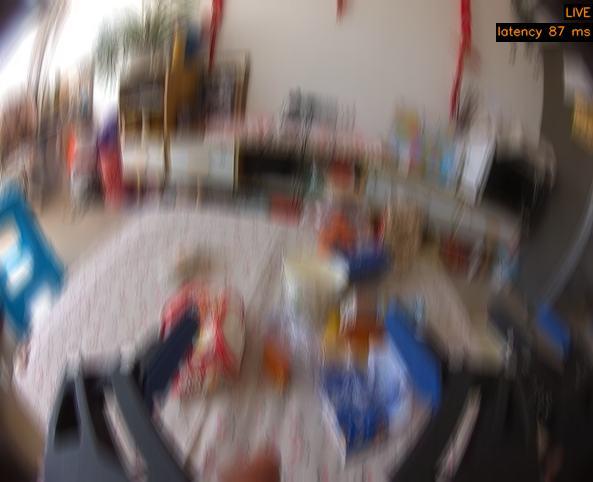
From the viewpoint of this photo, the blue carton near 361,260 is 0.349 m away.
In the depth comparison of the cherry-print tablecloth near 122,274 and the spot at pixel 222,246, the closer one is the cherry-print tablecloth near 122,274.
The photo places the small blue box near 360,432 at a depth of 0.168 m.
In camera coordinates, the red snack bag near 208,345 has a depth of 0.204 m.
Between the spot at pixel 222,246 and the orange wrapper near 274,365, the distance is 0.258 m.
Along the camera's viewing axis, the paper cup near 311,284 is 0.268 m out.
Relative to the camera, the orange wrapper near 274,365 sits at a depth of 0.228 m.
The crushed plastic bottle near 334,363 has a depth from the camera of 0.207 m.
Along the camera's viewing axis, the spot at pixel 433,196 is 0.836 m out.
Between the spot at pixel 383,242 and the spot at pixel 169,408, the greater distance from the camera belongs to the spot at pixel 383,242.
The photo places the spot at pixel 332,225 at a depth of 0.418 m.
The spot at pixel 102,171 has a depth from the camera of 1.058 m.
